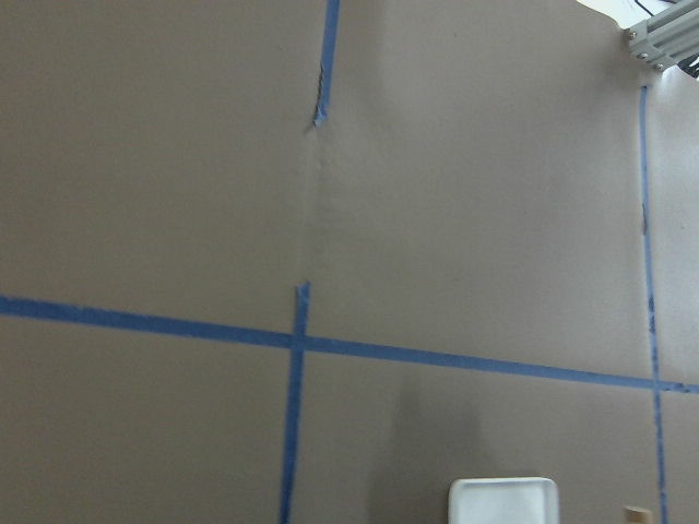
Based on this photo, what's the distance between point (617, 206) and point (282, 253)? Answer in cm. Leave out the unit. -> 38.7
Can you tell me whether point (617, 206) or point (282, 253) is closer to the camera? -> point (282, 253)
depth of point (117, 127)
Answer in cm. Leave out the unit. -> 30.7
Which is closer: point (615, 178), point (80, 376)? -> point (80, 376)
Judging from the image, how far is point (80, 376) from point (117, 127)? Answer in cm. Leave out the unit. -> 14.7
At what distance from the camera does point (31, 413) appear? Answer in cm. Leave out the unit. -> 26.6
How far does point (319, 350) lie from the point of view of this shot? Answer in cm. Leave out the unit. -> 35.0
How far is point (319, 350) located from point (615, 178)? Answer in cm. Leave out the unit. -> 39.4
